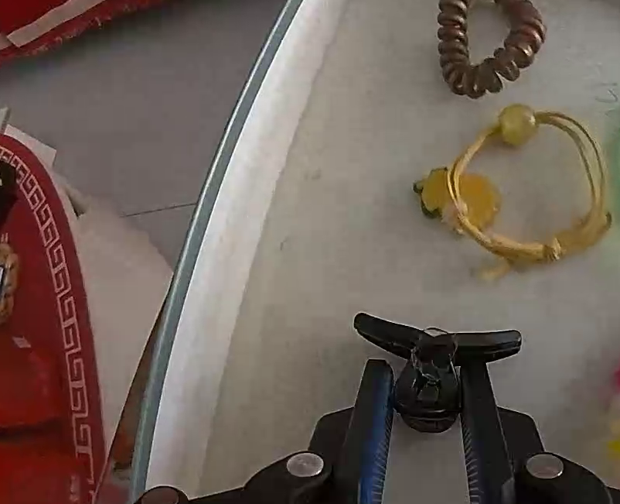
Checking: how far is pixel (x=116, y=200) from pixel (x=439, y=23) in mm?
856
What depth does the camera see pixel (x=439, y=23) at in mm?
161
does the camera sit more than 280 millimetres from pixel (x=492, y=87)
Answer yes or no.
no
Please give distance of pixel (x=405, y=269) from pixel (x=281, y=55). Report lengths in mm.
78
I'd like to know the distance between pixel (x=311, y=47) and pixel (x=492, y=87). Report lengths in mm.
66
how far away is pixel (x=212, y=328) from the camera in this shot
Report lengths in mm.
136
